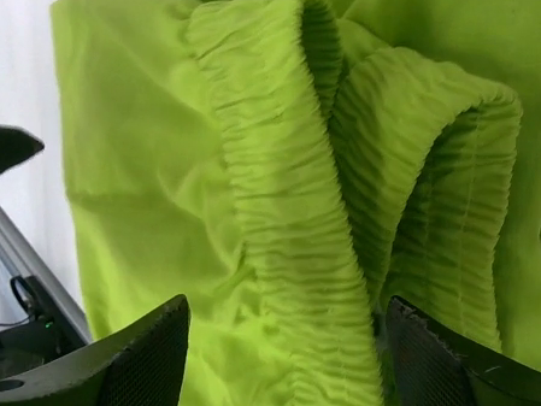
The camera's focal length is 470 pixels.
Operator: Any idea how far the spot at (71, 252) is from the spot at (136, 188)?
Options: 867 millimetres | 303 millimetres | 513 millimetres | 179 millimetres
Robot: 303 millimetres
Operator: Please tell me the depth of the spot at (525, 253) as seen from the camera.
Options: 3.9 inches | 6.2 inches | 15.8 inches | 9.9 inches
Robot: 6.2 inches
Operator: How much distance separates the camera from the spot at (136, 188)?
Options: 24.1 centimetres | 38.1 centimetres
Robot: 24.1 centimetres
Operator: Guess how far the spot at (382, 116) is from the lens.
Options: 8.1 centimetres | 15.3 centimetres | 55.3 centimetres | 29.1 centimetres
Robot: 15.3 centimetres
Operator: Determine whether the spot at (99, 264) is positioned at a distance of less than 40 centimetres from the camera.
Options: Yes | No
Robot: Yes
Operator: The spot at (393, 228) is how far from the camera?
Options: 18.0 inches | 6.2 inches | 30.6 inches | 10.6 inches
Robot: 6.2 inches
